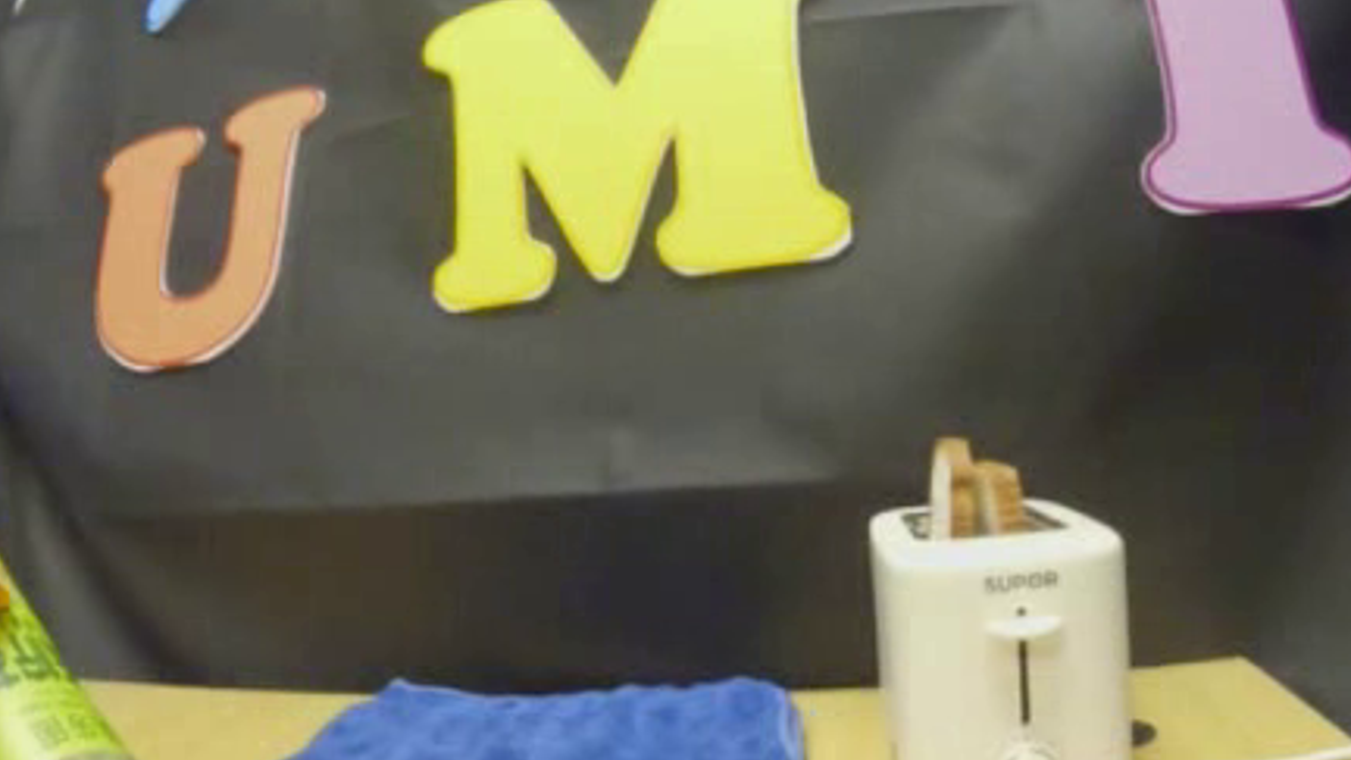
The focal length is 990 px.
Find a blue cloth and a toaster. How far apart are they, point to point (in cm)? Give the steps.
Blue cloth: at (426, 736), depth ≈ 64.6 cm
Toaster: at (999, 605), depth ≈ 47.2 cm
Difference across the image ≈ 38.4 cm
Depth difference = 64.6 - 47.2 = 17.4 cm
Distance = √(difference across the image² + depth difference²) = √(38.4² + 17.4²) = 42.2 cm
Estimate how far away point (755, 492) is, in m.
0.73
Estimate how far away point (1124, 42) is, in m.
0.61
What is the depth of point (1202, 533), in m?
0.68
